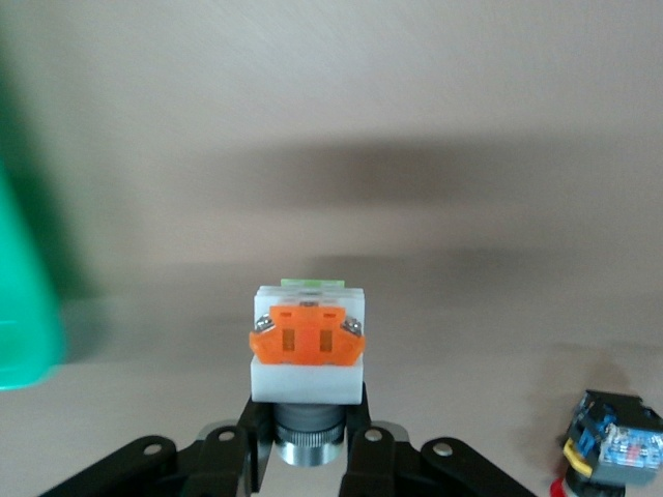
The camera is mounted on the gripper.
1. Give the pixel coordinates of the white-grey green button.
(308,352)
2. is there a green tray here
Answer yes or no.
yes
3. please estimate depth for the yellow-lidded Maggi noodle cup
no yellow-lidded Maggi noodle cup visible
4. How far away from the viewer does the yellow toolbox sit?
yellow toolbox not visible
